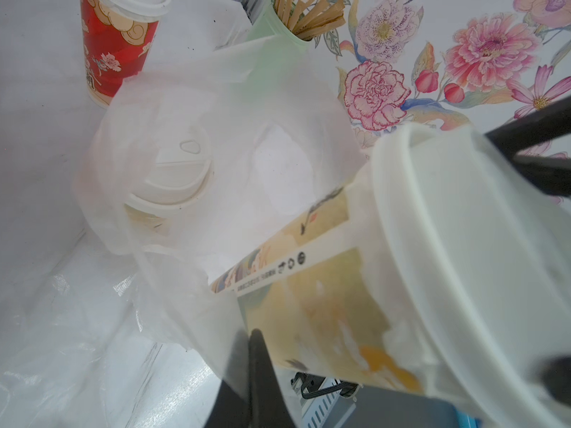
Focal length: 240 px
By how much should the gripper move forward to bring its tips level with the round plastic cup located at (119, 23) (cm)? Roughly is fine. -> The gripper's remaining advance to be level with the round plastic cup located at (119, 23) is 23 centimetres.
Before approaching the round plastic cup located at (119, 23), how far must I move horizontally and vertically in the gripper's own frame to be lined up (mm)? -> In the end effector's frame, pointing the fingers straight at the round plastic cup located at (119, 23) calls for a shift of 129 millimetres to the left and 134 millimetres up.
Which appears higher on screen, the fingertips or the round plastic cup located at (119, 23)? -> The round plastic cup located at (119, 23) is higher in the camera image.
